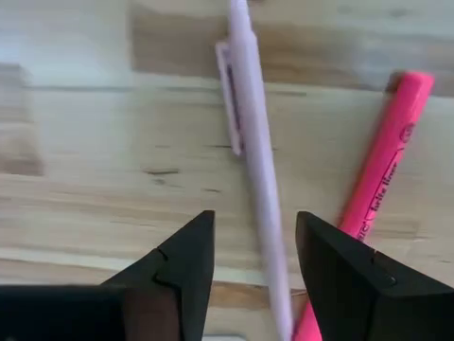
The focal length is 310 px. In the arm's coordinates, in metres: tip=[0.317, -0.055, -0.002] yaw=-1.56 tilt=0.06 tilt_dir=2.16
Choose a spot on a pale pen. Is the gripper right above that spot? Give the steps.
Pale pen: pixel (254, 161)
Where the gripper would land: (260, 207)
Error right in the picture ≈ -0.003 m
Error up in the picture ≈ 0.020 m
Picture right, in the arm's axes = (cos(yaw), sin(yaw)) = (cos(-1.56), sin(-1.56)) = (0.011, -1.000)
Picture up, in the arm's axes = (-sin(yaw), cos(yaw)) = (1.000, 0.011)
Move = error right × picture right + error up × picture up = -0.003 × (0.011, -1.000) + 0.020 × (1.000, 0.011) = (0.020, 0.003) m
New position = tip + move = (0.317, -0.055) + (0.020, 0.003) = (0.337, -0.052) m
Distance to move = √(0.020² + 0.003²) = 0.02022 m
Lined up (within 0.02 m)? 0.02022 ≥ 0.02, so no
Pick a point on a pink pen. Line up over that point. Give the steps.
Pink pen: pixel (373, 198)
Where the gripper would land: (260, 207)
Error right in the picture ≈ 0.041 m
Error up in the picture ≈ 0.008 m
Picture right, in the arm's axes = (cos(yaw), sin(yaw)) = (cos(-1.56), sin(-1.56)) = (0.011, -1.000)
Picture up, in the arm's axes = (-sin(yaw), cos(yaw)) = (1.000, 0.011)
Move = error right × picture right + error up × picture up = 0.041 × (0.011, -1.000) + 0.008 × (1.000, 0.011) = (0.008, -0.041) m
New position = tip + move = (0.317, -0.055) + (0.008, -0.041) = (0.325, -0.096) m
Distance to move = √(0.008² + (-0.041)²) = 0.042 m
Lined up to begin with (within 0.02 m)? 0.042 ≥ 0.02, so no
